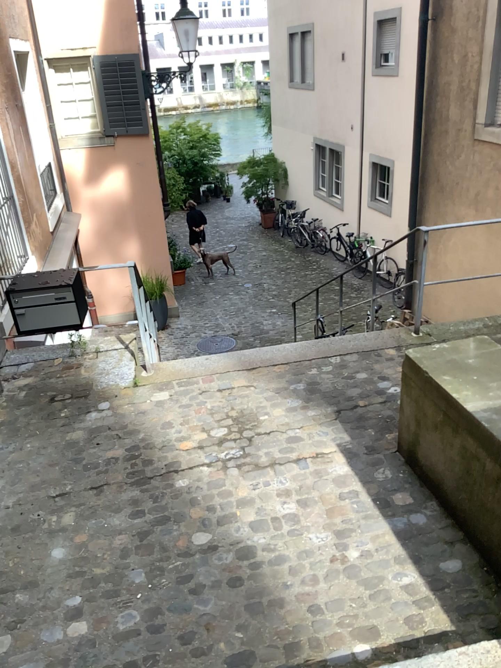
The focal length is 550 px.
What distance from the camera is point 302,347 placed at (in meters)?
4.46

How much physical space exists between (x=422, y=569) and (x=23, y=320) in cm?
275

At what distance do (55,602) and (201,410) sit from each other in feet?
5.12

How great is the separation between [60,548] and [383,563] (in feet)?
5.10

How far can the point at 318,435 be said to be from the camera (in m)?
3.40

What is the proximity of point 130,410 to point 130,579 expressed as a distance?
1.43 metres

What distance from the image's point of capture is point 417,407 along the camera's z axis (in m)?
2.90

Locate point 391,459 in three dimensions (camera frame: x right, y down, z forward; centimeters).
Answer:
(82, 76, 316)

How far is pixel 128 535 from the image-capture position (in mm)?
2764

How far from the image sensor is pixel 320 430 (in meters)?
3.45

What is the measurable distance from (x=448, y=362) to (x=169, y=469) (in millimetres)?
1660

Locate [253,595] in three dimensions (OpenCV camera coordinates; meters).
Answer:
(0.02, 1.17, 2.41)

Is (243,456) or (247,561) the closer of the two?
(247,561)

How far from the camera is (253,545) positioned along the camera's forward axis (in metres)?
2.66

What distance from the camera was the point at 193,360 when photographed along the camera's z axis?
437cm

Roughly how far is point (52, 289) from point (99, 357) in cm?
104

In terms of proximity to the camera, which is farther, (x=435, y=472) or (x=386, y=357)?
(x=386, y=357)

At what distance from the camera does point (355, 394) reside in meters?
3.82

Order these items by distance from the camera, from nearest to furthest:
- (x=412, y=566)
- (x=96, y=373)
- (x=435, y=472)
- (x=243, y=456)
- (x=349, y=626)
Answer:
1. (x=349, y=626)
2. (x=412, y=566)
3. (x=435, y=472)
4. (x=243, y=456)
5. (x=96, y=373)

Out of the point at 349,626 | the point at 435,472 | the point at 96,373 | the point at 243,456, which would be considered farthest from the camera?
the point at 96,373

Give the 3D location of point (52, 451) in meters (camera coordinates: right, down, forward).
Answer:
(-1.22, 0.77, 3.41)

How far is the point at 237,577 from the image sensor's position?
2.50 meters

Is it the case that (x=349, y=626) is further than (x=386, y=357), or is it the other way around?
(x=386, y=357)
